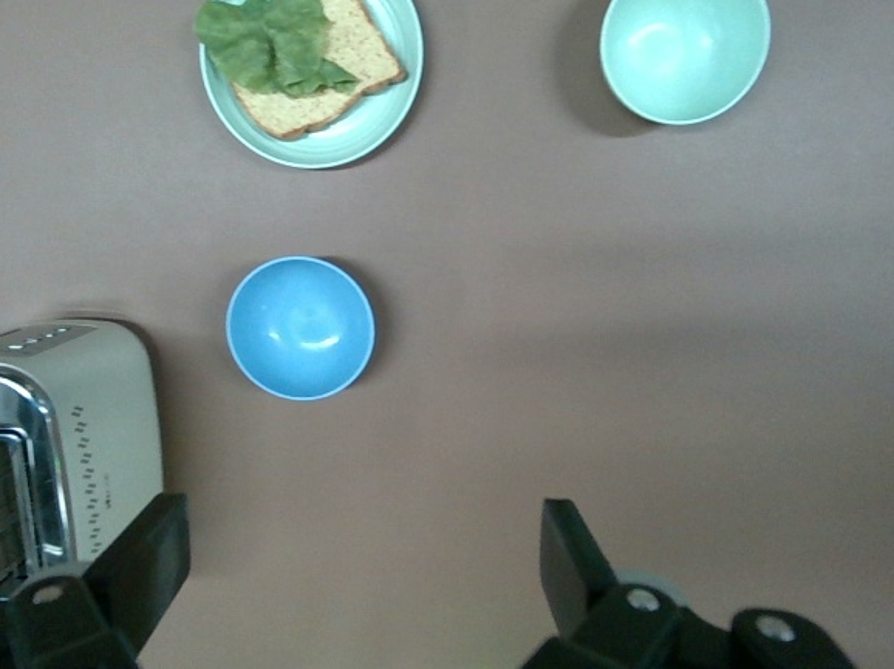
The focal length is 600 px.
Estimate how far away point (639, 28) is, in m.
0.524
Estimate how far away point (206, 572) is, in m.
0.653
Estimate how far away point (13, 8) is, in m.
0.556
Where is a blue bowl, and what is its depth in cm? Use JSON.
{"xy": [300, 322], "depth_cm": 58.6}
